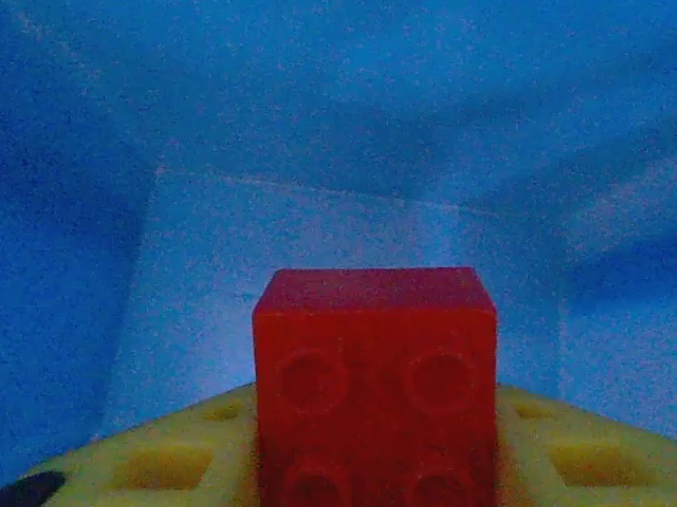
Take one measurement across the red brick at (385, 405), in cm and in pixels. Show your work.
Physical size ~ 3.1 cm
Endpoints: (258, 405), (495, 405)
Size in the image = 495 - 258 = 237 px
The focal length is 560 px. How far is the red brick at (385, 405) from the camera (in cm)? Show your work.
Distance = focal length * physical size / size in the image = 560 * 3.1 / 237 = 7.3 cm
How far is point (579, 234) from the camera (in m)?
0.156
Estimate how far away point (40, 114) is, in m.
0.111
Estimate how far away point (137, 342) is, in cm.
15.5
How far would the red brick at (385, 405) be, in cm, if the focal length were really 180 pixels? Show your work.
Distance = focal length * physical size / size in the image = 180 * 3.1 / 237 = 2.4 cm
